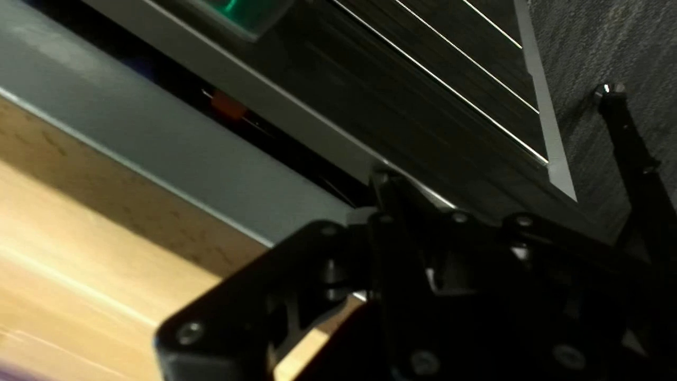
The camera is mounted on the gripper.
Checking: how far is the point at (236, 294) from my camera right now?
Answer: 3.6 inches.
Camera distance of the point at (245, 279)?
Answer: 3.8 inches.
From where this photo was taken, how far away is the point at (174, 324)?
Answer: 3.2 inches.
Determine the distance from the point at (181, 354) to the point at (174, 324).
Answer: 0.3 inches.
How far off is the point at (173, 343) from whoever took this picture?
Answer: 3.0 inches.
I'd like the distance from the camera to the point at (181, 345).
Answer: 3.0 inches.
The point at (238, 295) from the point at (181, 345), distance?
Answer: 0.7 inches.
